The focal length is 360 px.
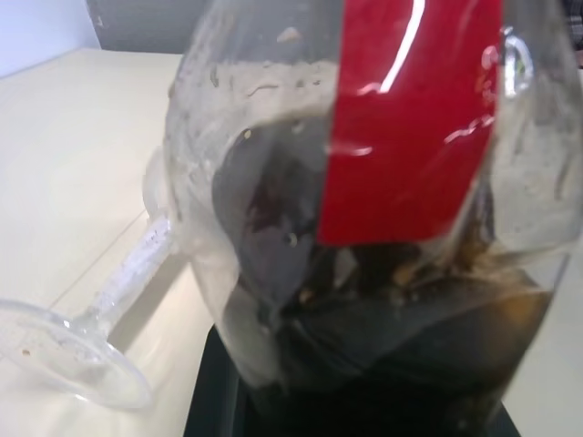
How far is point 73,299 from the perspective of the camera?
0.662 feet

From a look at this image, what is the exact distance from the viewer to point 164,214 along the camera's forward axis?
0.19 metres

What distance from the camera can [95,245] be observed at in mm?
238

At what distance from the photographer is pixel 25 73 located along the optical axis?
559 mm

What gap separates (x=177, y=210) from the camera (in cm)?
16.4

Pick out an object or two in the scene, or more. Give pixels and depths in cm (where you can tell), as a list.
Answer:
- wine glass (99,300)
- bottle (382,227)
- drink (402,354): 8.2 cm

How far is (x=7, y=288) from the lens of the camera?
0.692ft

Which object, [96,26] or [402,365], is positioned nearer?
[402,365]

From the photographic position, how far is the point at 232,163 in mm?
149

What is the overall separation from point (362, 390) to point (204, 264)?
9.5cm

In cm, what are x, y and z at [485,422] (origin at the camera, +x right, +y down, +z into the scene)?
(4.0, 4.2, 7.3)

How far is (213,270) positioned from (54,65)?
2.133 feet

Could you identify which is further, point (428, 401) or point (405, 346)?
point (405, 346)

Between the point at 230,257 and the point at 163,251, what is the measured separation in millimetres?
60

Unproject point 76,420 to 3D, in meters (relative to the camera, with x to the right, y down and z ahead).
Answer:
(-0.092, 0.085, 0.151)

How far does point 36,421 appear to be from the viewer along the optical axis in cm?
15.1

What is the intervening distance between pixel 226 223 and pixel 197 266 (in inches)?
1.03

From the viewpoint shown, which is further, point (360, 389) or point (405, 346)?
point (405, 346)
